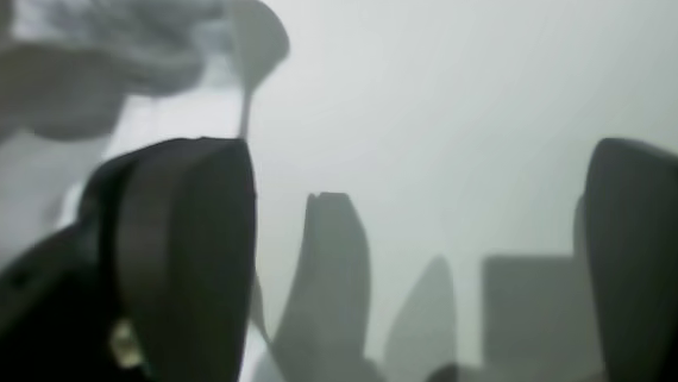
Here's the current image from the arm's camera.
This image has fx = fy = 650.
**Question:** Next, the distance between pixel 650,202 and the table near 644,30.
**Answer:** 9.7 centimetres

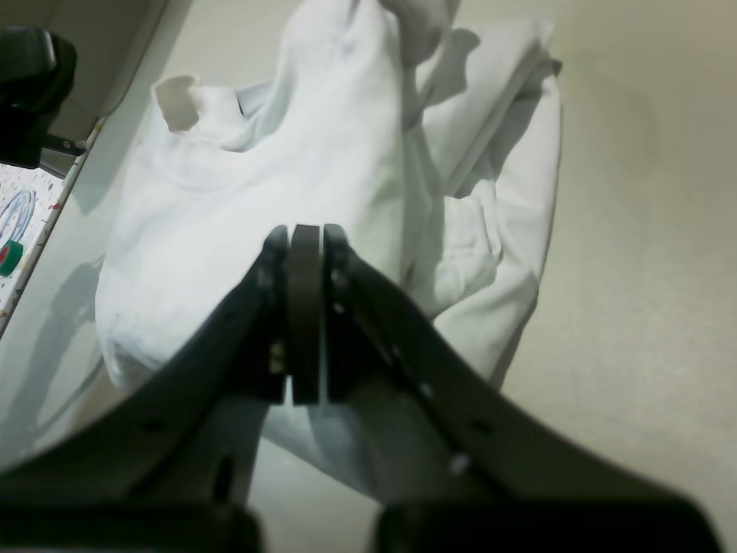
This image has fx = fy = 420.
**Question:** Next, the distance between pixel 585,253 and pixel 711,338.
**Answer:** 4.8 centimetres

